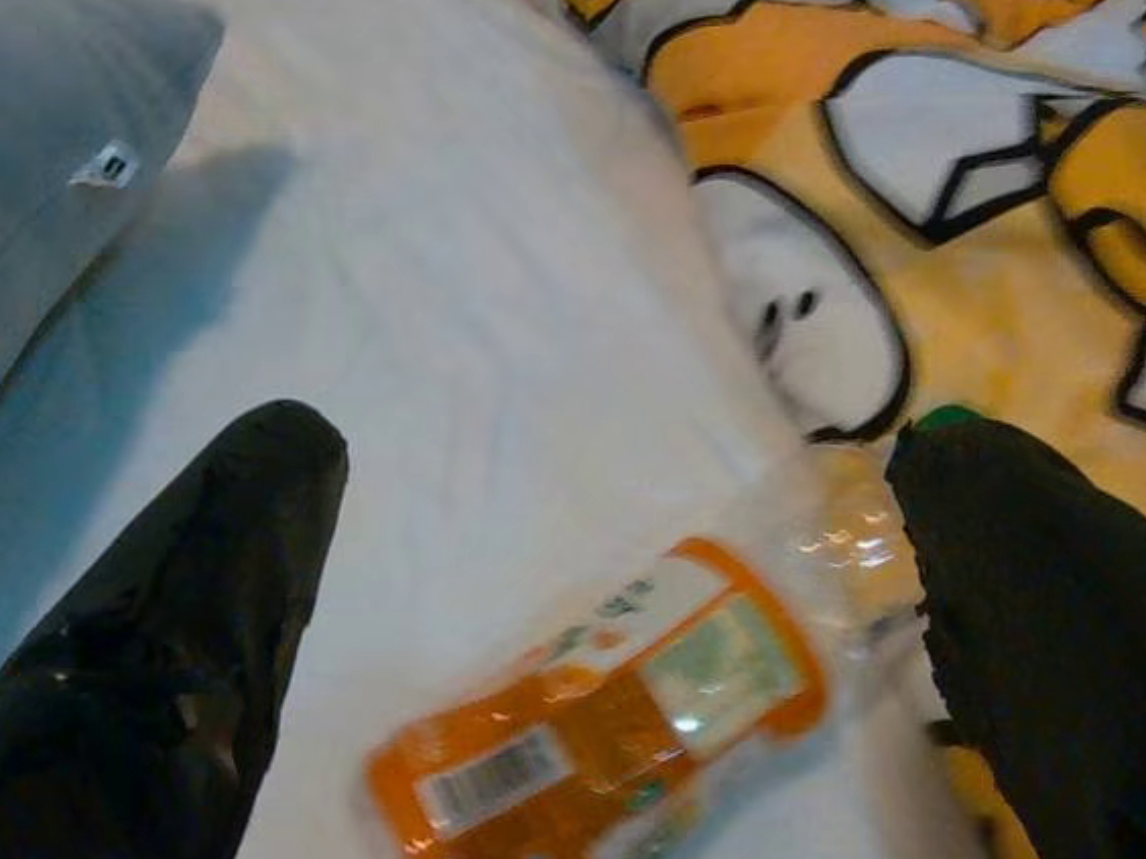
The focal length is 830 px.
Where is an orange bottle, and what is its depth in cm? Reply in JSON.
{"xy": [610, 740], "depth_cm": 17.0}
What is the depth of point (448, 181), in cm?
37.7
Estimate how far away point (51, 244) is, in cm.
26.1
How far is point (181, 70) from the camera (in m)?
0.314
